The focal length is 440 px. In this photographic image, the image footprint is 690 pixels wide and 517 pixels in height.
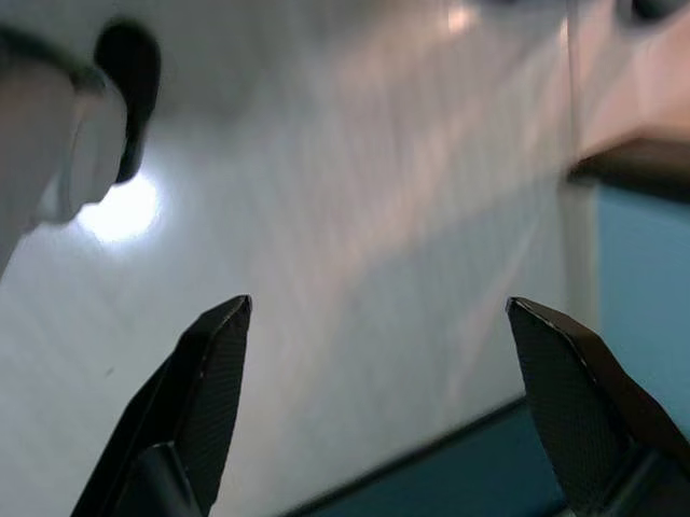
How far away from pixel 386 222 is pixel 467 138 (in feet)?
0.66

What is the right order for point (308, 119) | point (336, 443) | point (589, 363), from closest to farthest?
point (589, 363), point (308, 119), point (336, 443)

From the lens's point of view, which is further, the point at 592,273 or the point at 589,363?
the point at 592,273

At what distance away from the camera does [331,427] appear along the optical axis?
86.3 cm

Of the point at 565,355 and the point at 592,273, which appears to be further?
the point at 592,273

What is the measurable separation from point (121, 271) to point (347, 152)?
0.38 meters

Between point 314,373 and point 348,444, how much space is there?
0.634ft

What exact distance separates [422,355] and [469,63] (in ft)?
1.79

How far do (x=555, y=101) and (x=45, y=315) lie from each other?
90.4cm

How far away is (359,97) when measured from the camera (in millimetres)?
653

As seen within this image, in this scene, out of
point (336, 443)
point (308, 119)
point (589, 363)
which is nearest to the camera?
point (589, 363)

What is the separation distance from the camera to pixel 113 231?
0.61m

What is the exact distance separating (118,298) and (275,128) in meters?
0.34

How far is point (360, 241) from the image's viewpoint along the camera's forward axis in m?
0.75

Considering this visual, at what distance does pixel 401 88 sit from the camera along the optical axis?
671mm

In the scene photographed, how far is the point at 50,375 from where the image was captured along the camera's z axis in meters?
0.66

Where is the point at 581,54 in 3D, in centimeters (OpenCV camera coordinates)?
(41.9, -35.3, 77.1)

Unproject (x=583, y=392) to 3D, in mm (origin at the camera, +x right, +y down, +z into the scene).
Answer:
(43, 25, 78)

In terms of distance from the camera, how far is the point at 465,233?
81.7 cm

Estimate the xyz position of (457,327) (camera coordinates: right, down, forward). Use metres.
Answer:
(0.228, 0.152, 0.887)

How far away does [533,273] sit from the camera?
2.938 ft

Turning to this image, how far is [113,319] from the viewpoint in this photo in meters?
0.66
